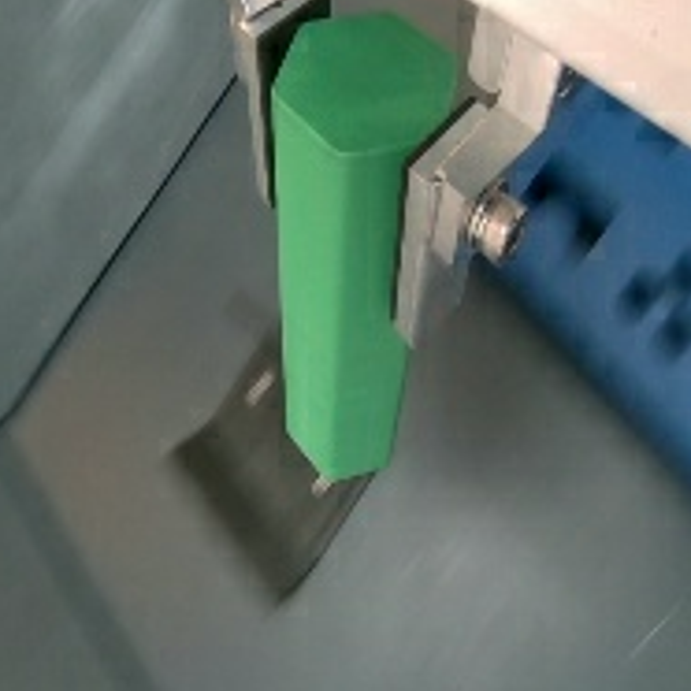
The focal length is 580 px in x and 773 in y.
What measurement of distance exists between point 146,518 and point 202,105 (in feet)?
0.882

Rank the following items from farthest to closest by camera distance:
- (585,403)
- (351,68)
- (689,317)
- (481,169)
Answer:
(585,403), (689,317), (351,68), (481,169)

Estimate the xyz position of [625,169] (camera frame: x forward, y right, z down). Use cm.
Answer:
(36.8, 17.6, -8.3)

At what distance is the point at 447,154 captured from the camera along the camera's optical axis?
11.1cm

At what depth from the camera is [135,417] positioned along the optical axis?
0.484 m

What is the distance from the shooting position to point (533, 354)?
1.353 ft

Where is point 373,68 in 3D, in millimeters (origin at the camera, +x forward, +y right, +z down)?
(131, 6, -47)

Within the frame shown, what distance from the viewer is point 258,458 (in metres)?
0.443

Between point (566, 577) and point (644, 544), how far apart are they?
51 millimetres

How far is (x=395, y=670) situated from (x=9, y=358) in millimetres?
382

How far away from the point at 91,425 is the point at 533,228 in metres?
0.376

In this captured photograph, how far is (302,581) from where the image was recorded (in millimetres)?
426

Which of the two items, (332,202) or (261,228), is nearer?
(332,202)

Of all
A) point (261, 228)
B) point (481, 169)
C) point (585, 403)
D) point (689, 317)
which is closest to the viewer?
point (481, 169)

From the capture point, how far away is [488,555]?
398 millimetres

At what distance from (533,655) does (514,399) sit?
12.8cm

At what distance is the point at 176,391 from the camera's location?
478 mm

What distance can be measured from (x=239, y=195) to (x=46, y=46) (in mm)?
176

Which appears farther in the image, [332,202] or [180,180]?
[180,180]

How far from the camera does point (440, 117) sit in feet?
0.406

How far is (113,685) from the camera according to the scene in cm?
43.2

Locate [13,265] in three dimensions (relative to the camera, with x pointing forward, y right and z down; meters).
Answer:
(0.484, -0.284, -0.051)

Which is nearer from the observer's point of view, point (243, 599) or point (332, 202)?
point (332, 202)
